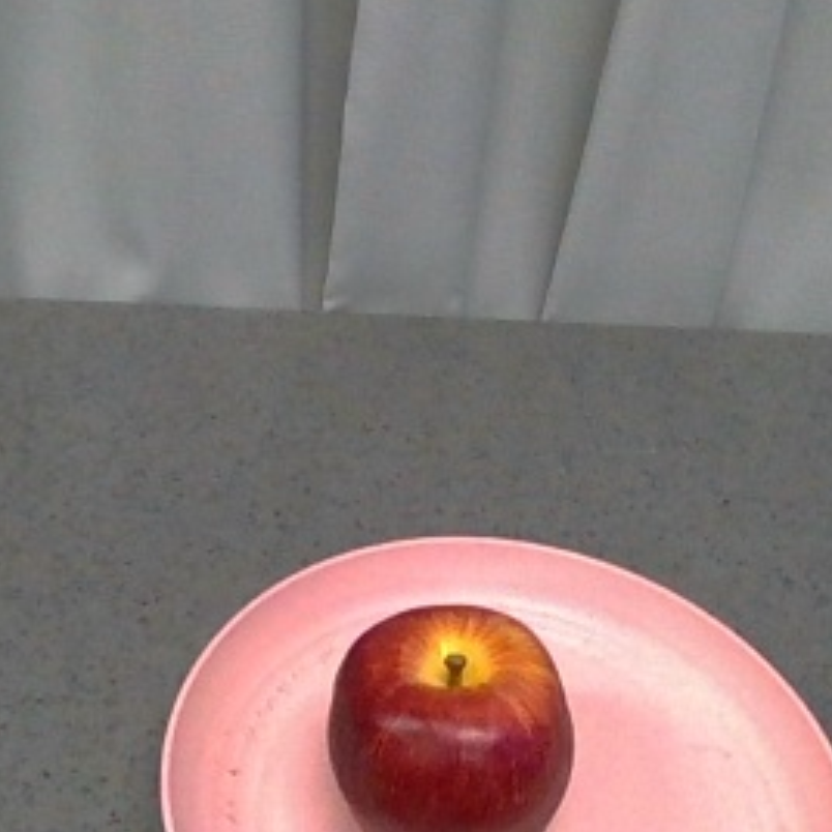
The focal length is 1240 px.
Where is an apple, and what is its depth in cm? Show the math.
Pixel: (451, 721)
Edges: (343, 793), (559, 685)
Size in pixels = sqrt((559 - 343)^2 + (793 - 685)^2) = 241 px
Physical size: about 7.4 cm
Depth = focal length * physical size / size in pixels = 1240 * 7.4 / 241 = 38.1 cm
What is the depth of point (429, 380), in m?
0.665
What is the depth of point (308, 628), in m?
0.473
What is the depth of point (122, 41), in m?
0.636
